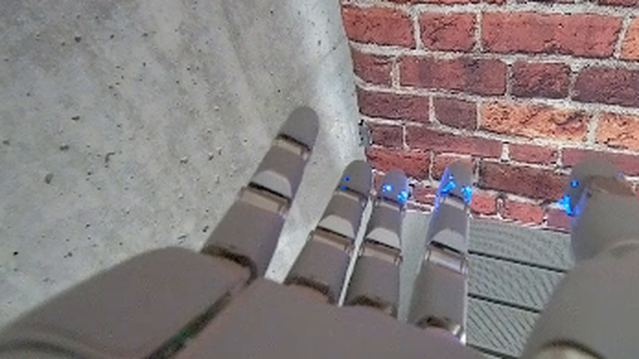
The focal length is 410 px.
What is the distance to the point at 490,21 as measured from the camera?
1.883 ft

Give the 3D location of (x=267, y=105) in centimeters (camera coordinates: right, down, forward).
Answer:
(-7.2, -10.4, 67.9)

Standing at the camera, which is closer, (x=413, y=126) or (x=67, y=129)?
(x=67, y=129)

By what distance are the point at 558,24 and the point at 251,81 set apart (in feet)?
1.462

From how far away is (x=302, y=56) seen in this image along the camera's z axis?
74.5cm

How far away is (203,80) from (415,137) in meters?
0.388

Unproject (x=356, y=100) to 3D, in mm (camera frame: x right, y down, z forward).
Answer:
(79, -143, 824)

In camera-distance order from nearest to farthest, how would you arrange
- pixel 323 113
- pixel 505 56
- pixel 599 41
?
pixel 599 41 → pixel 505 56 → pixel 323 113

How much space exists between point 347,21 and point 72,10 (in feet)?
1.258

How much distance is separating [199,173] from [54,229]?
0.172 meters

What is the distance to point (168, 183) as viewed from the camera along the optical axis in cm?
54.5

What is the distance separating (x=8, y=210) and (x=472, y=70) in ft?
1.908

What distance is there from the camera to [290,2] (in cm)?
69.8

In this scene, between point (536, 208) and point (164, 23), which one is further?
point (536, 208)

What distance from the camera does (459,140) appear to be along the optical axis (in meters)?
0.733

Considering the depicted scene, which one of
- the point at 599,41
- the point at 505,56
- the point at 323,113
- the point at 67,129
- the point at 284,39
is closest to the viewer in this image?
the point at 67,129

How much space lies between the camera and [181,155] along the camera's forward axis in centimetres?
55.8

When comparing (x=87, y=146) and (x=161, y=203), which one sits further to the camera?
(x=161, y=203)

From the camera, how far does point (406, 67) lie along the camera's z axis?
2.272 feet

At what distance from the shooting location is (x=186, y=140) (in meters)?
0.562

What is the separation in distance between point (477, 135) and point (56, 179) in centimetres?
58.9

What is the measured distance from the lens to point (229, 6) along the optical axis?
0.595m

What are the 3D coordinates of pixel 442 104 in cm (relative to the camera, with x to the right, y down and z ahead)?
(21.9, -12.3, 70.0)
